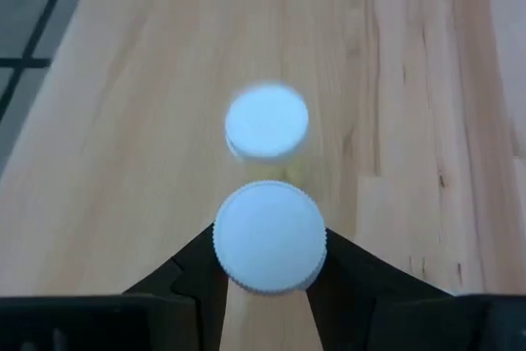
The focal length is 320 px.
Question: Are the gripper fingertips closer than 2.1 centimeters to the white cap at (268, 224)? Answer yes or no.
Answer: no

